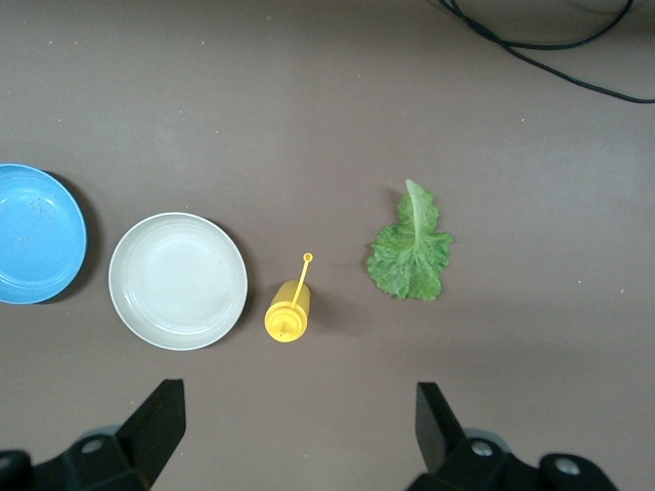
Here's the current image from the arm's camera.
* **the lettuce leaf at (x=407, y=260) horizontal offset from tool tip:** Right by 12.4 cm.
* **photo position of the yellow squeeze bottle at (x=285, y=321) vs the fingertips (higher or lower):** Higher.
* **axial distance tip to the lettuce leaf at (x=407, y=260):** 39.5 cm.
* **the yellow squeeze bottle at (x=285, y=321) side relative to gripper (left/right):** Left.
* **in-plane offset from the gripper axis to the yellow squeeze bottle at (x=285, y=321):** Left by 3.6 cm, down by 5.2 cm.
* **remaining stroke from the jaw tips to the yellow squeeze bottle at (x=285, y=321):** 26.4 cm.
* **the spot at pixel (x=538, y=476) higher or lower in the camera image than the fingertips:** Lower.
